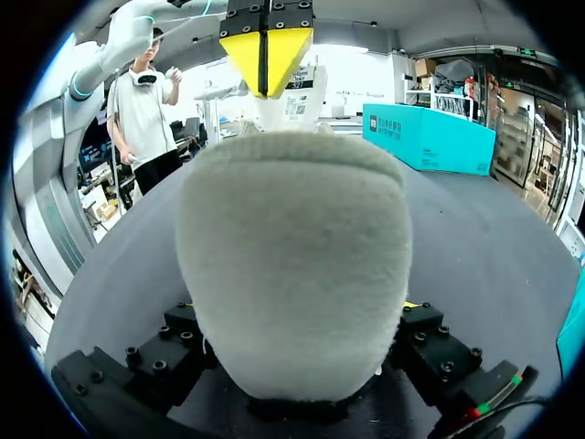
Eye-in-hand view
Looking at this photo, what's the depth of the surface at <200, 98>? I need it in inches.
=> 54.3
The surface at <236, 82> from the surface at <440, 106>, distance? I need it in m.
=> 3.509
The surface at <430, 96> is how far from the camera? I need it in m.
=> 2.794
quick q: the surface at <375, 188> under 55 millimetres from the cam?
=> Yep
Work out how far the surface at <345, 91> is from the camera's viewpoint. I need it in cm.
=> 321.1
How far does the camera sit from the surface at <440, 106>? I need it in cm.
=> 243.8
